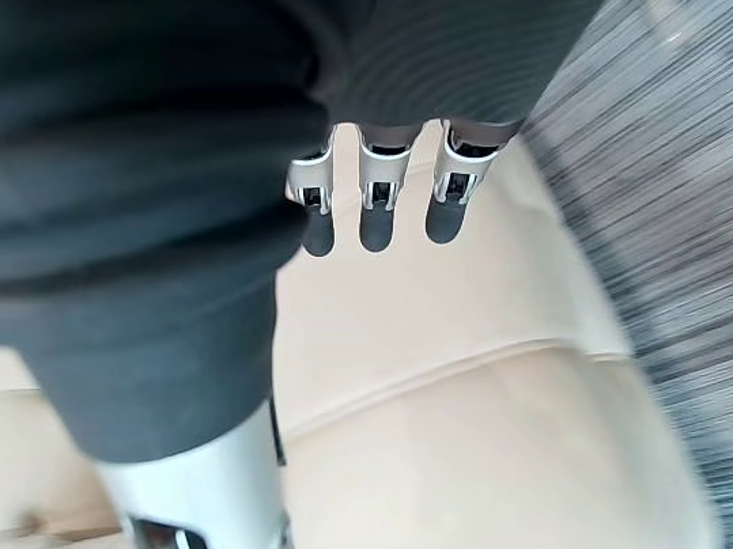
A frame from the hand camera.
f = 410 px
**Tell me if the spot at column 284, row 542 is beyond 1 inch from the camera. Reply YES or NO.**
YES

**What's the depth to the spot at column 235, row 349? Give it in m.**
0.061 metres

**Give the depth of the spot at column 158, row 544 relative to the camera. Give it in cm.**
7.0 centimetres

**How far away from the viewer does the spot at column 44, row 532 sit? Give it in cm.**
54.7 centimetres

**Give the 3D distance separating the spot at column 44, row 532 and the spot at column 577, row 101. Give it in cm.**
102.3 centimetres

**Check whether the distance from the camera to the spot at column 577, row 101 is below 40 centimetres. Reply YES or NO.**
NO

